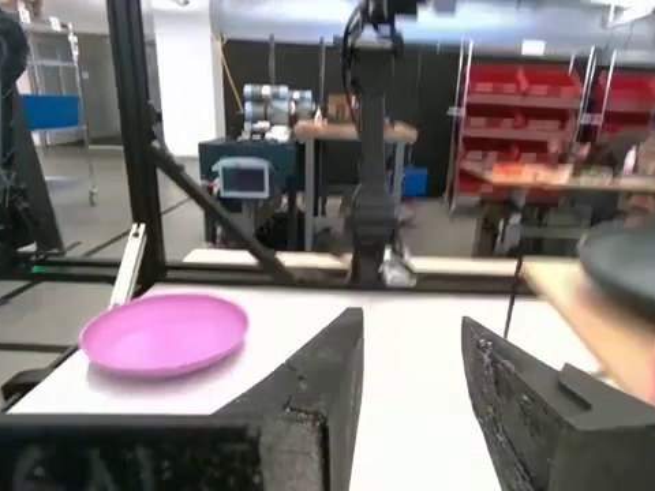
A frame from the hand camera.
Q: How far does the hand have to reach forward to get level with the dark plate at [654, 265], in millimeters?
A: approx. 293 mm
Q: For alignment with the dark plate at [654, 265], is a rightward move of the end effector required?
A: yes
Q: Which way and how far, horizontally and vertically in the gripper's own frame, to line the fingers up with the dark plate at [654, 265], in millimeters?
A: right 268 mm, then down 108 mm
